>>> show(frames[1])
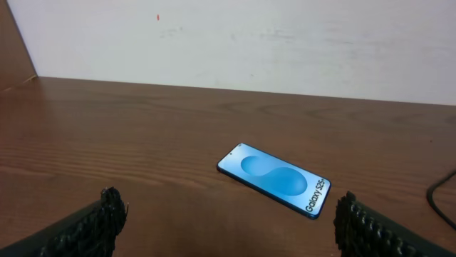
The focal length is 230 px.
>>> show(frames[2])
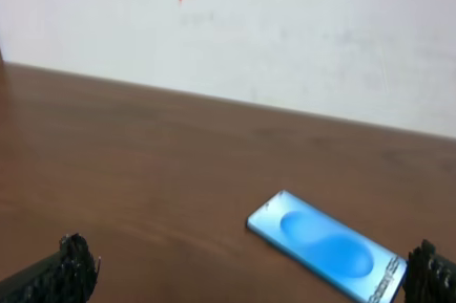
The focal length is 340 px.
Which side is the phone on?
right
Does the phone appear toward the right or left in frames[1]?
right
